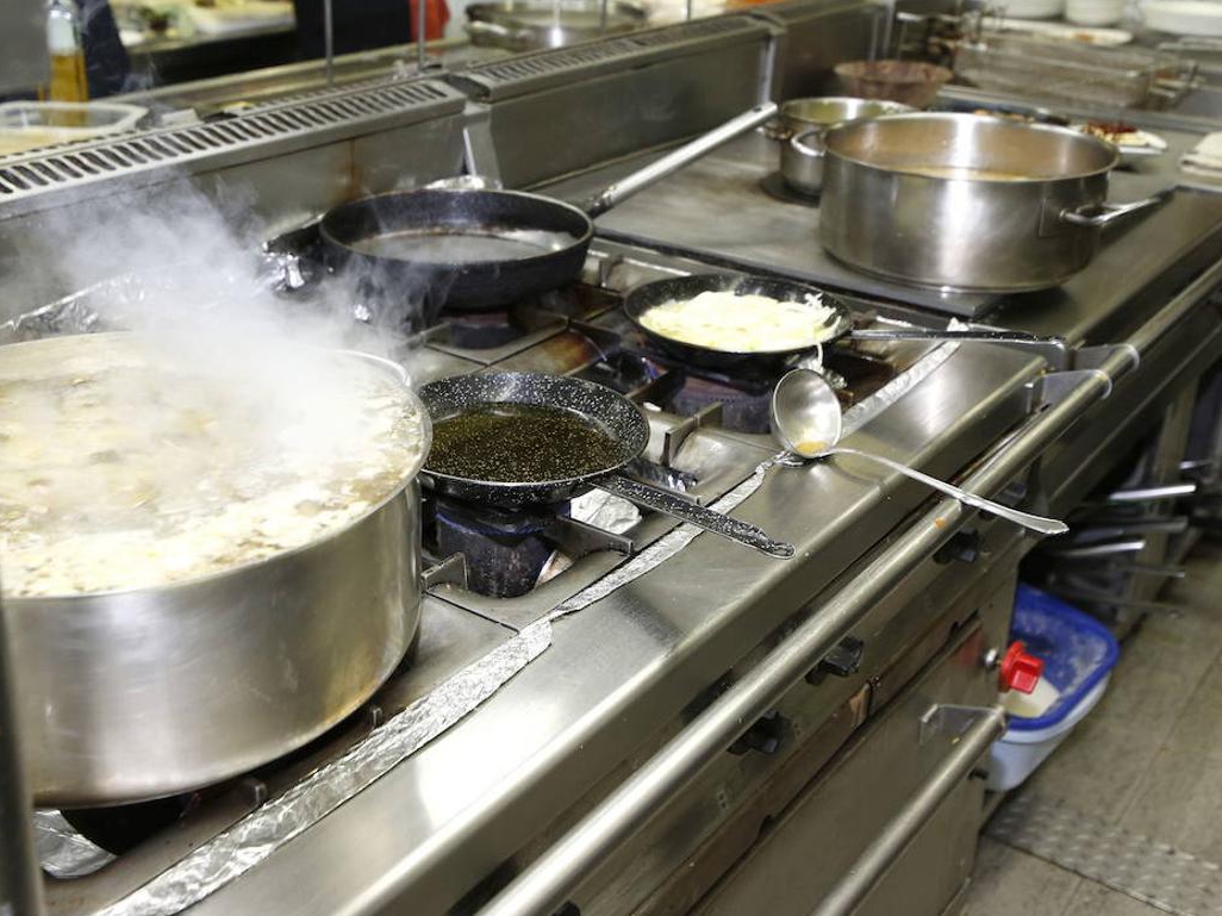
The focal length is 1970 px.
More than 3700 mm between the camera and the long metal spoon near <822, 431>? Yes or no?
No.
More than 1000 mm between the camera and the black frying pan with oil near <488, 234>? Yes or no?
Yes.
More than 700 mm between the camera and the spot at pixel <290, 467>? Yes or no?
Yes.
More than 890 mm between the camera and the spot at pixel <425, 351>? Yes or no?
Yes.
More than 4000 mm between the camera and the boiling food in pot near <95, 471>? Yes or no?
No.
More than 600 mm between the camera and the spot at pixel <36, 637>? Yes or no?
Yes.
